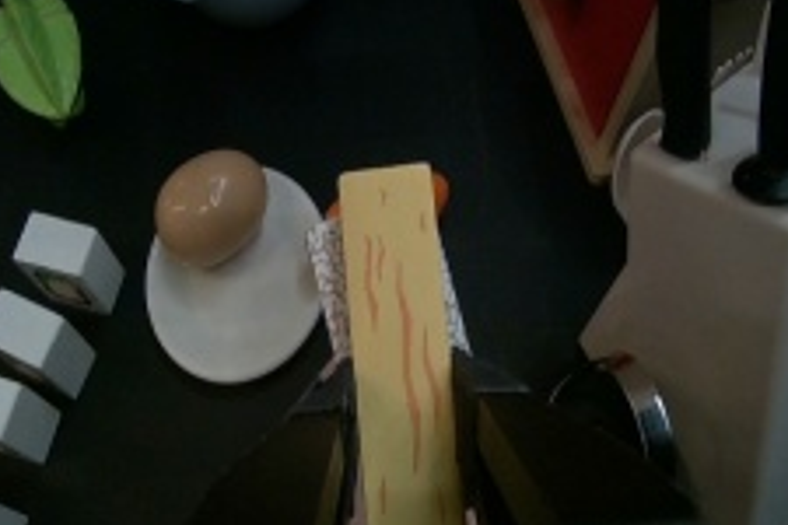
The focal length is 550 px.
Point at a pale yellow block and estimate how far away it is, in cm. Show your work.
Location: (397, 344)
Edge pixels: (355, 364), (449, 357)
Apparent size = √((449 - 355)² + (364 - 357)²) = 94 px
Actual size ≈ 2.2 cm
Distance = focal length · actual size / apparent size = 550 · 2.2 / 94 = 12.9 cm
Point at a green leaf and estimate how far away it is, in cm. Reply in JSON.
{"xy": [36, 50], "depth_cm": 31.2}
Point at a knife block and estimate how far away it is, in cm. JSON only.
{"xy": [754, 260], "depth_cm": 18.5}
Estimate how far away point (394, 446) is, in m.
0.128
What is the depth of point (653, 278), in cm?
22.7
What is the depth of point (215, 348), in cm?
28.9
